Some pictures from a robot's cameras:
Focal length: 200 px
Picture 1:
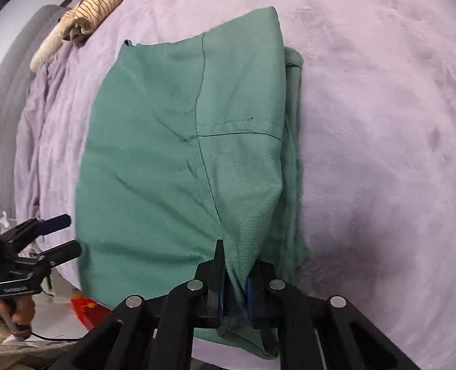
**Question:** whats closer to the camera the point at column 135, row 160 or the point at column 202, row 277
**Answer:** the point at column 202, row 277

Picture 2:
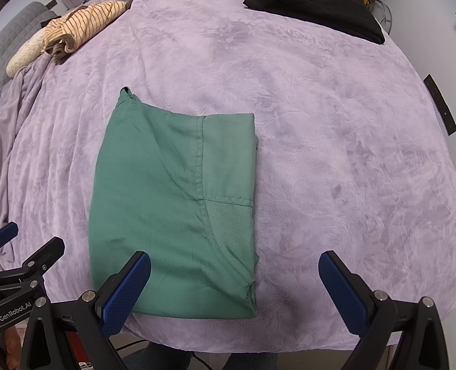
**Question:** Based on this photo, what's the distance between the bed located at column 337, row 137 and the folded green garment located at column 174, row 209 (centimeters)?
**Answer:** 27.1 cm

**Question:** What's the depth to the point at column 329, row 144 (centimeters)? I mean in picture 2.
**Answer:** 28.6 cm

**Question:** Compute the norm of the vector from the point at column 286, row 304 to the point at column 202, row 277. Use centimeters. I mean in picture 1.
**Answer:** 3.9 cm

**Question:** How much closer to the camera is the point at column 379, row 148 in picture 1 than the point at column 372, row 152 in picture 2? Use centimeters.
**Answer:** 15.0 cm

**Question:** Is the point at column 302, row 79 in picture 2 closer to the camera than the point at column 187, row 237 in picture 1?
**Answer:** no

